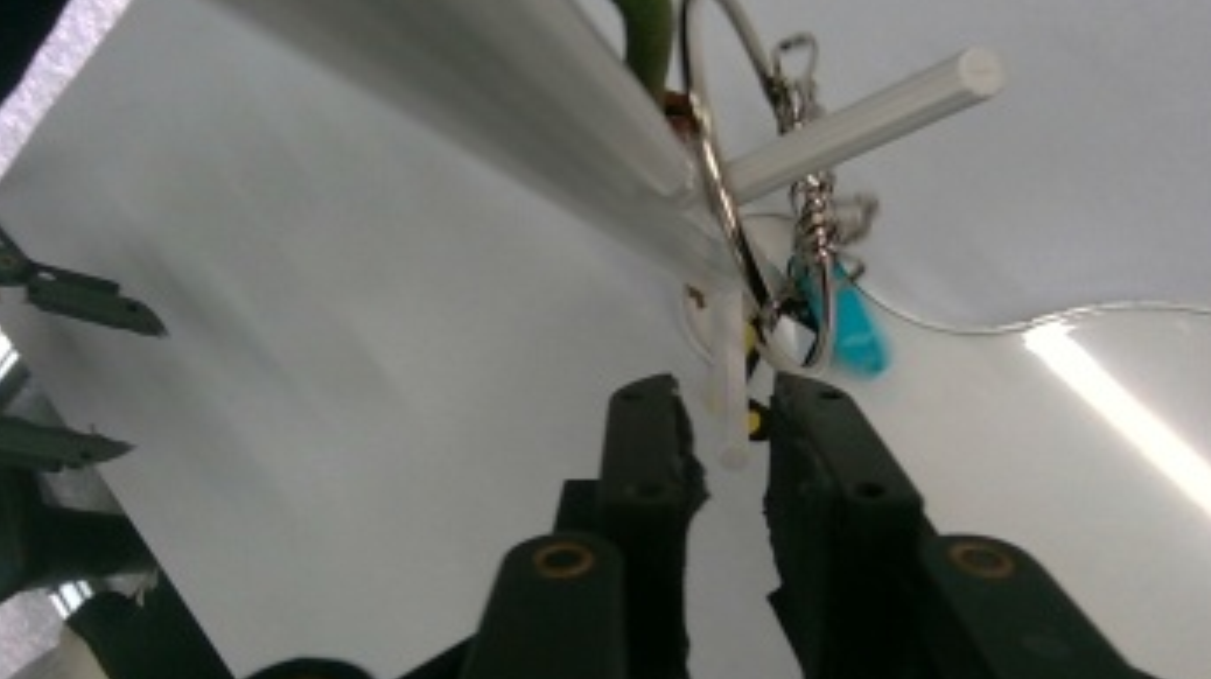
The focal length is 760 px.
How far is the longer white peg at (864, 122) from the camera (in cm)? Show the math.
Physical size ~ 4.3 cm
Edge pixels: (731, 181), (1000, 64)
Apparent size = sqrt((1000 - 731)**2 + (181 - 64)**2) = 293 px
Depth = focal length * physical size / apparent size = 760 * 4.3 / 293 = 11.2 cm
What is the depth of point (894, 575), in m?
0.08
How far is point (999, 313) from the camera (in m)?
0.25
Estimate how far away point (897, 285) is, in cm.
25.6
